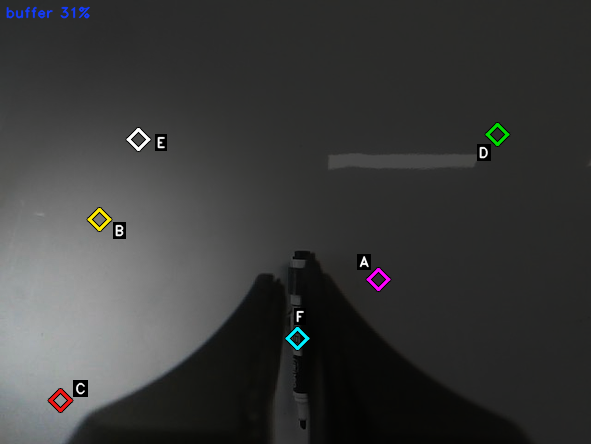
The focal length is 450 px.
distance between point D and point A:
15.5 cm
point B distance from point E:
7.5 cm
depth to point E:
38.0 cm
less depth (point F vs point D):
point F
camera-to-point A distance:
38.0 cm
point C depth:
38.6 cm
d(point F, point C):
35.0 cm
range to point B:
38.1 cm
